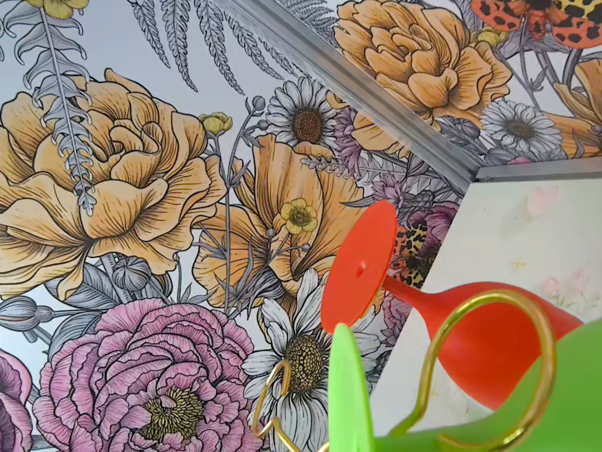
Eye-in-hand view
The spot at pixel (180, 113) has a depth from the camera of 65.1 cm.
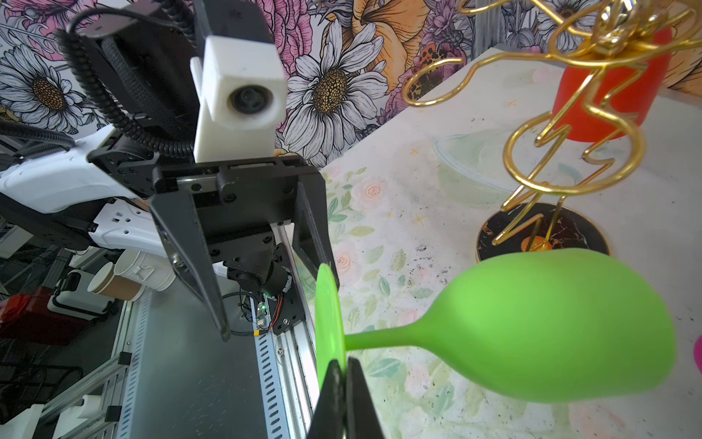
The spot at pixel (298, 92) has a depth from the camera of 60.2 cm.
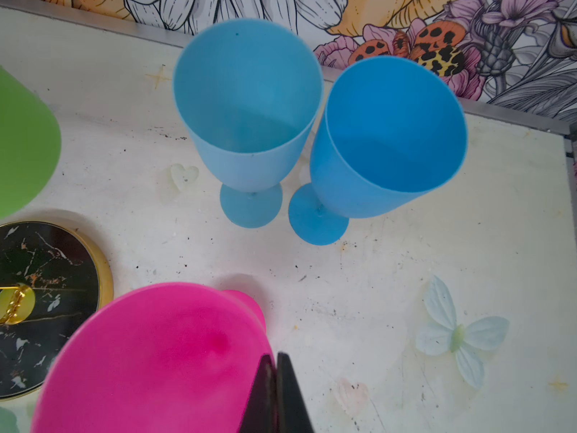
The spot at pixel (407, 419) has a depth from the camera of 25.3 cm.
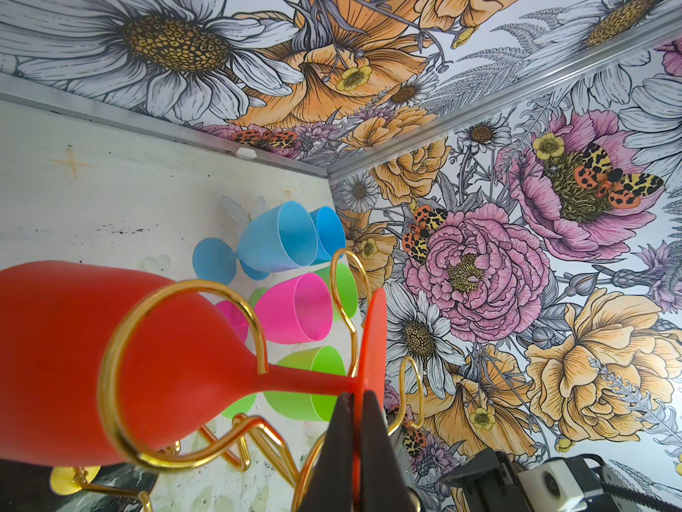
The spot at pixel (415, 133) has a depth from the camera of 75.8 cm.
